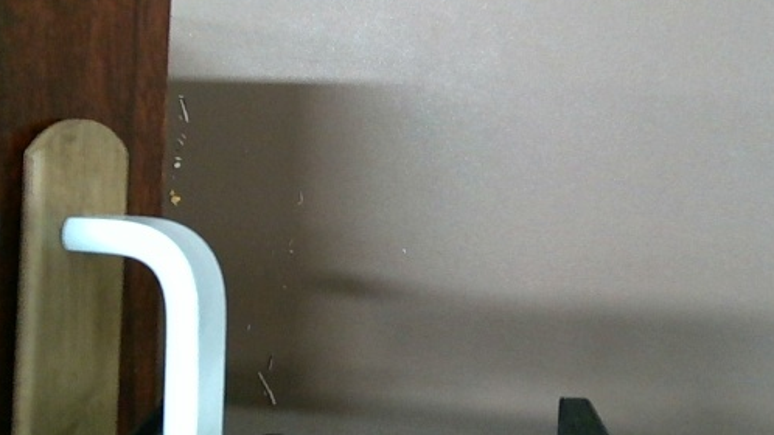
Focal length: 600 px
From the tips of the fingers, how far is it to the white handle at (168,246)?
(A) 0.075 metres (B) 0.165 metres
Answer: A
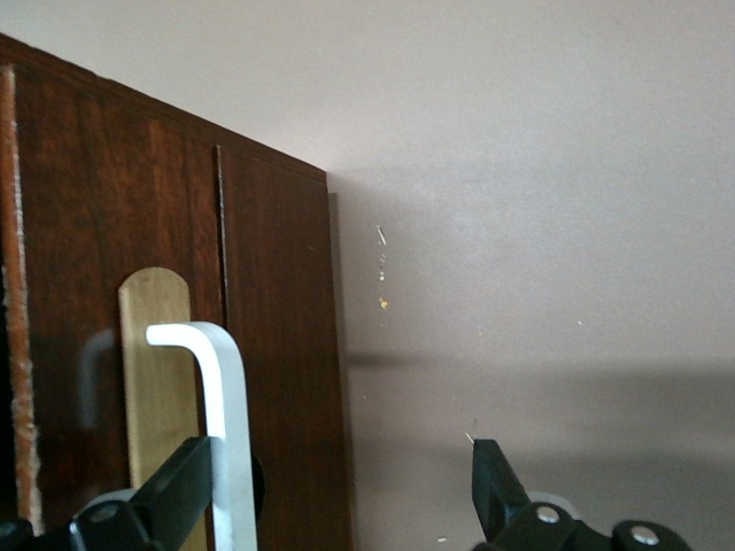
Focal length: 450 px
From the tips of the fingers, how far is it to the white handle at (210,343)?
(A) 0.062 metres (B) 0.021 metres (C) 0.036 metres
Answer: A
